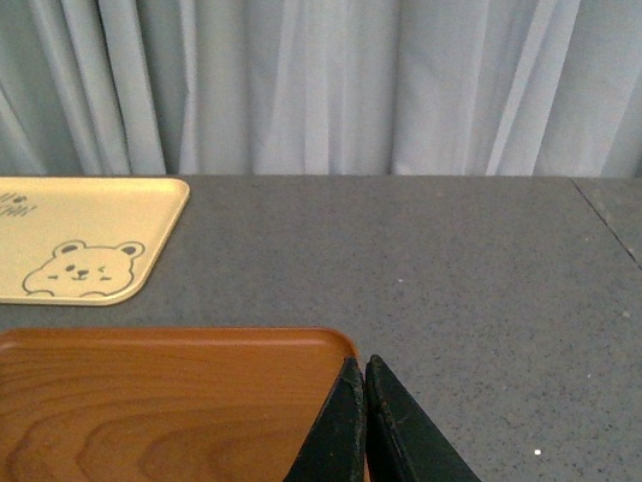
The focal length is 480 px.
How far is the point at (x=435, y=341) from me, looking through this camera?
15.2 inches
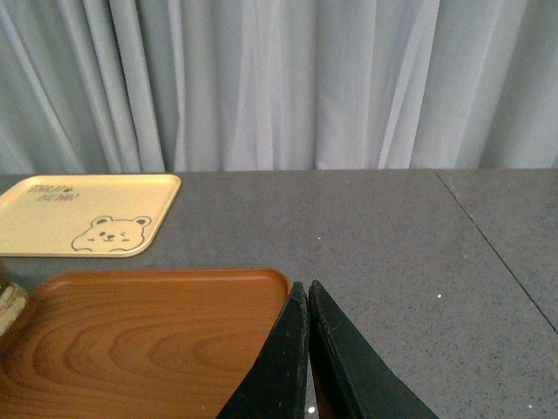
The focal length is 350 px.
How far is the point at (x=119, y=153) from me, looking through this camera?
26.3 inches
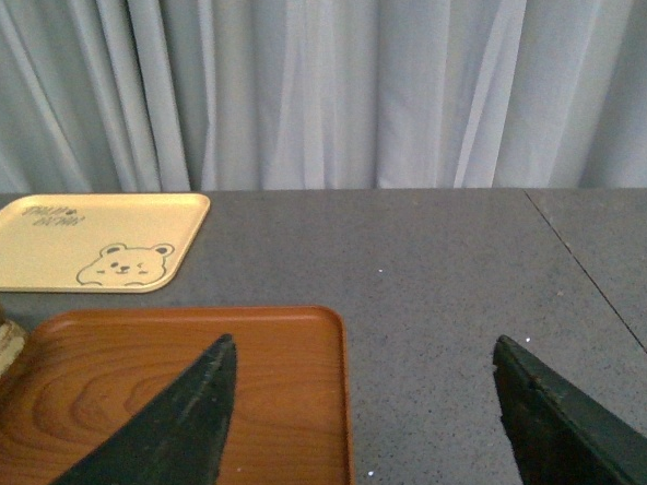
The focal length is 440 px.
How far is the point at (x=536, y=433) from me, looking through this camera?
3.1 inches
